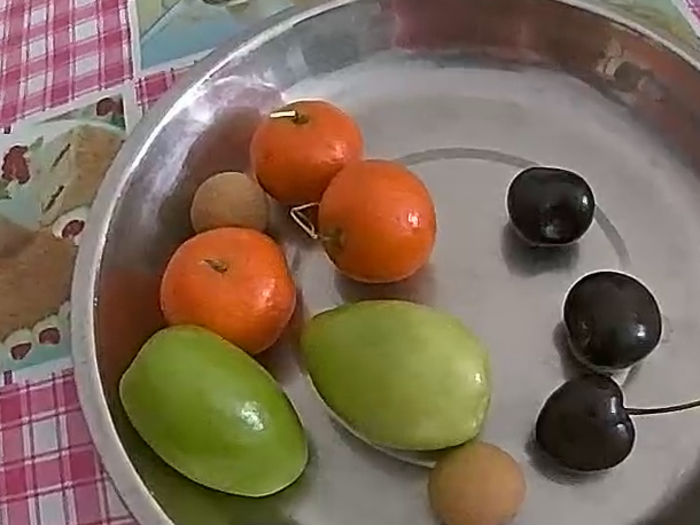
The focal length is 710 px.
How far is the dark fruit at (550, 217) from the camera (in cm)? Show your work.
Actual span ≈ 2.5 cm
Edges: (550, 167), (550, 247)
Span in the image = 247 − 167 = 80 px
Depth = focal length × actual span ÷ span in the image = 710 × 2.5 ÷ 80 = 22.2 cm
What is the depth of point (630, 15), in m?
0.219
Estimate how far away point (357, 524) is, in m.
0.199
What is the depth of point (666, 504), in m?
0.183
